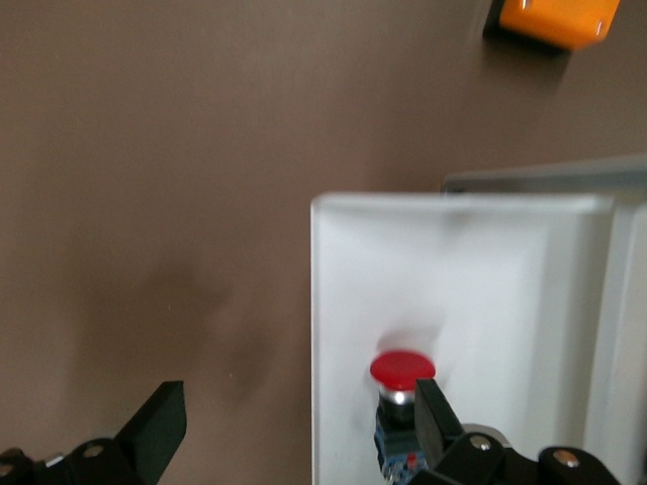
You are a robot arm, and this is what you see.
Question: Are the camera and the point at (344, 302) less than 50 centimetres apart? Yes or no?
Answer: yes

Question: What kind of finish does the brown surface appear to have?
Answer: Smooth, with a slight sheen

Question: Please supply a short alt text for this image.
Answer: Robot gripper beside a red push button

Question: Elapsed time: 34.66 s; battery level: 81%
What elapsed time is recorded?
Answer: The recorded elapsed time is 34.66 s.

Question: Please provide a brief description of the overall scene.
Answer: Two black gripper fingers extend from the bottom of the view over a brown surface. On the right is a white, open container, with a red-topped push button near the right-hand finger. Part of an orange object is visible at the upper right.

